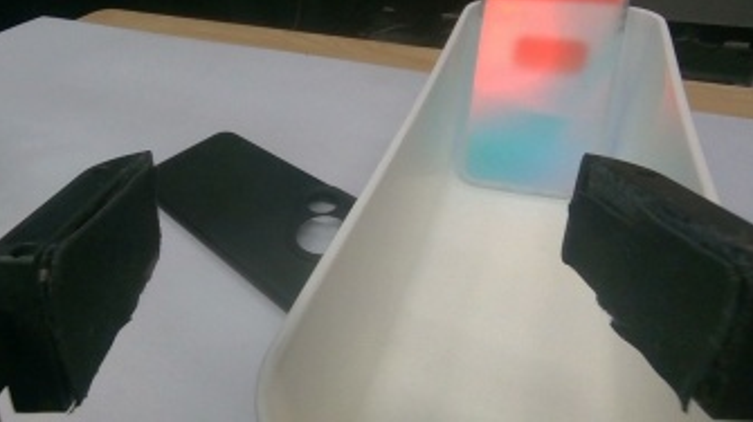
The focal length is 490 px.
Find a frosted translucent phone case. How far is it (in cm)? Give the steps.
Pixel: (551, 21)
Edge pixels: (478, 45), (614, 66)
Size in pixels = √((614 - 478)² + (66 - 45)²) = 138 px
True size ≈ 7.3 cm
Distance = focal length · true size / size in pixels = 490 · 7.3 / 138 = 25.9 cm
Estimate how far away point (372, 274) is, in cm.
17.0
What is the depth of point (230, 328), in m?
0.226
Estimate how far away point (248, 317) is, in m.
0.230
